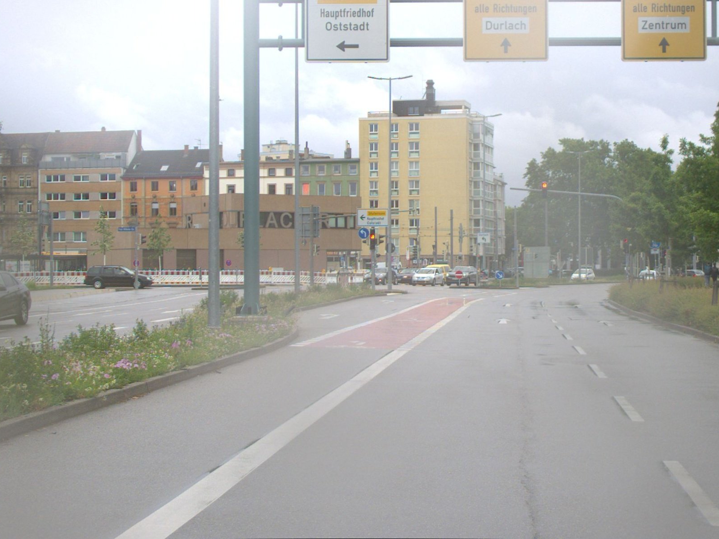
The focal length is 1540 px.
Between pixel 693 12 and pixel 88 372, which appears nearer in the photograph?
pixel 88 372

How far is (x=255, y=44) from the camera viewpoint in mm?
31938

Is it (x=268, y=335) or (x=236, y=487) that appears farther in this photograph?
(x=268, y=335)

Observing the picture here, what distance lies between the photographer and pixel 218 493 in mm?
9644

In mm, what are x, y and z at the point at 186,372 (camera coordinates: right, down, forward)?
(-2020, 1197, 17978)

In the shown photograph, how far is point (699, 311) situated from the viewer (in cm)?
4027

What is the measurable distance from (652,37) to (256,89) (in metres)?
8.23

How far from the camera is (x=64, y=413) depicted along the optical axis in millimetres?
13101

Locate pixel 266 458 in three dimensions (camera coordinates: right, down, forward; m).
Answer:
(-0.68, 1.37, 11.23)

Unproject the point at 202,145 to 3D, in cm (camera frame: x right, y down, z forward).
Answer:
(-325, -255, 3195)

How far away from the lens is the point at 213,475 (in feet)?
34.3

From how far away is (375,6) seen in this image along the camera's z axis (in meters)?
31.8

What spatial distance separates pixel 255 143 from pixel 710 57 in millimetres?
9530

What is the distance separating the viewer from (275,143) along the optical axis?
32.2 meters

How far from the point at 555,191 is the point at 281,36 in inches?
1928

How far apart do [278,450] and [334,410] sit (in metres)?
3.35

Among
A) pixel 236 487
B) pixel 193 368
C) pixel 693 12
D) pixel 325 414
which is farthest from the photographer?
pixel 693 12

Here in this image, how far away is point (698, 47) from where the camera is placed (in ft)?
104

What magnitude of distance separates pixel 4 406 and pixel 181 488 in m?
2.98

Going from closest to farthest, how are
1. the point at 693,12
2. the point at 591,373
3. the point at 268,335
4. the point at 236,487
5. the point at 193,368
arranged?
the point at 236,487 < the point at 193,368 < the point at 591,373 < the point at 268,335 < the point at 693,12

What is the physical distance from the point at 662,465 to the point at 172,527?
14.9 feet

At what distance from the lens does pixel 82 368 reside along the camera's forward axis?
1558 cm
